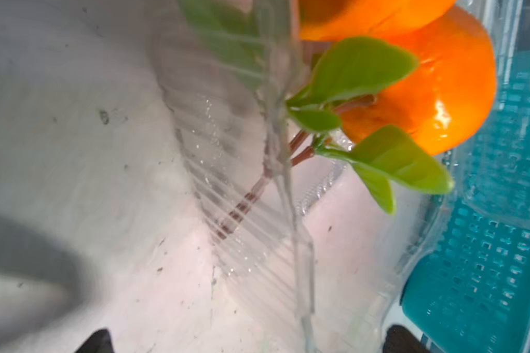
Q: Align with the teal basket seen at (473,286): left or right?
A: right
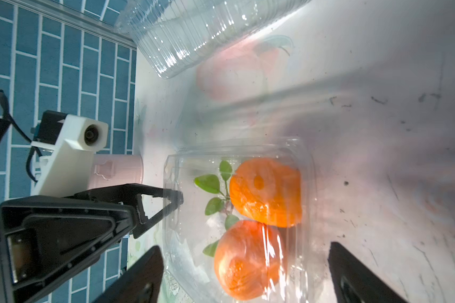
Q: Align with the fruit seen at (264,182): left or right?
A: right
